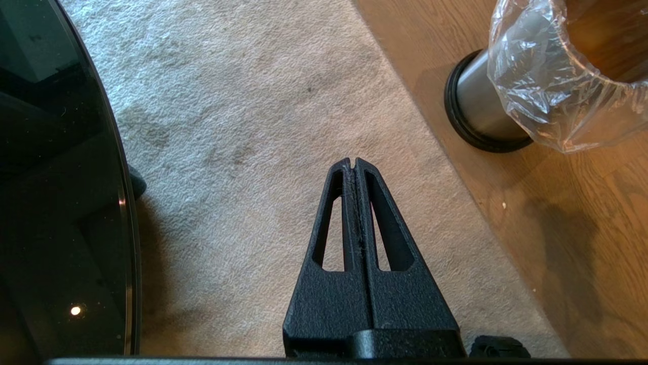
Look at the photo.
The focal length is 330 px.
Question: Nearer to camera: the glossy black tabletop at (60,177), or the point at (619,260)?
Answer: The glossy black tabletop at (60,177)

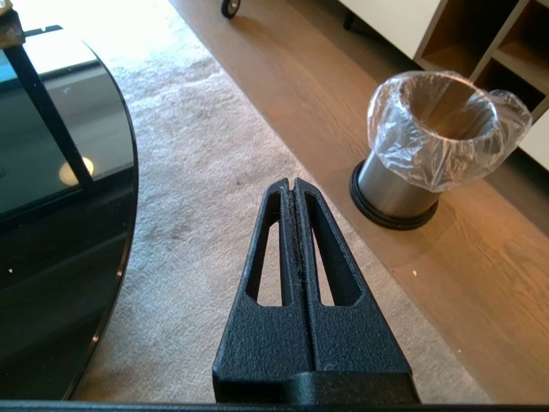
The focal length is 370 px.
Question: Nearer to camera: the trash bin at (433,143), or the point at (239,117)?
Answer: The trash bin at (433,143)

